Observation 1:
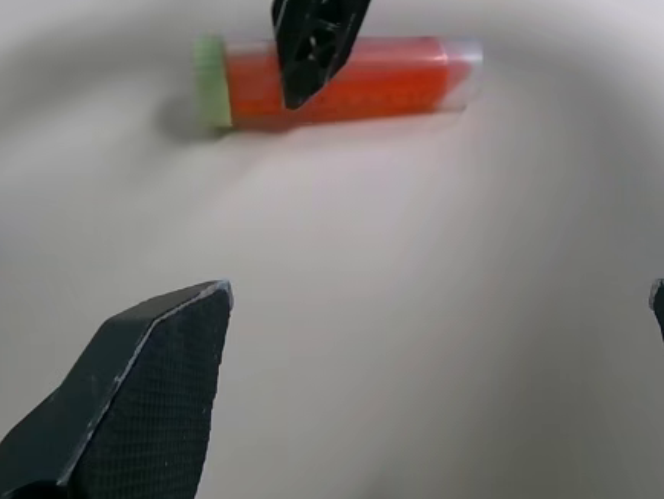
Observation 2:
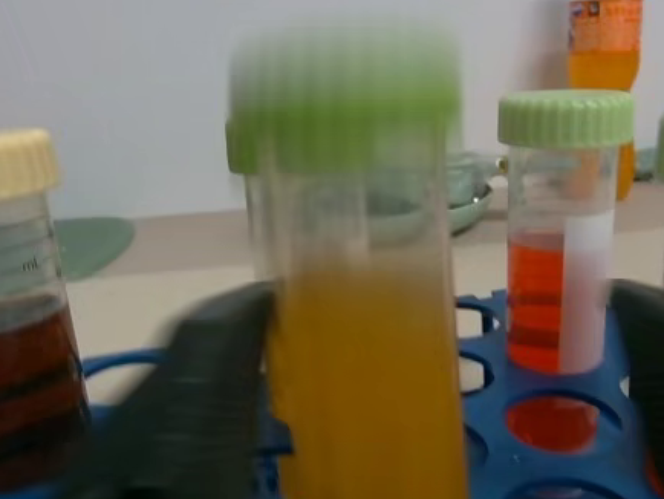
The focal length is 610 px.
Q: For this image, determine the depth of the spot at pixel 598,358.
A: around 16.2 cm
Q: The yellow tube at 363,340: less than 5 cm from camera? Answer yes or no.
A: no
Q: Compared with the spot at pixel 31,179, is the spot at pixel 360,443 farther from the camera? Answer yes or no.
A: no
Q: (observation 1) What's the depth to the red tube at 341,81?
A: around 24.1 cm
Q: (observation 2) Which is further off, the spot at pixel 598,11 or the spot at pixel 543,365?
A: the spot at pixel 598,11
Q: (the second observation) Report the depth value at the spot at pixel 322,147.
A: around 8.7 cm
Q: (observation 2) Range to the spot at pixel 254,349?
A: around 9.4 cm
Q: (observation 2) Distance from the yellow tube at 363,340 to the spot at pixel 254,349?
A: around 1.7 cm
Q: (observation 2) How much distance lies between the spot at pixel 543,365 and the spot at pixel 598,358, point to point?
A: around 1.6 cm
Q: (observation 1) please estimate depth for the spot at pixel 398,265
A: around 19.7 cm
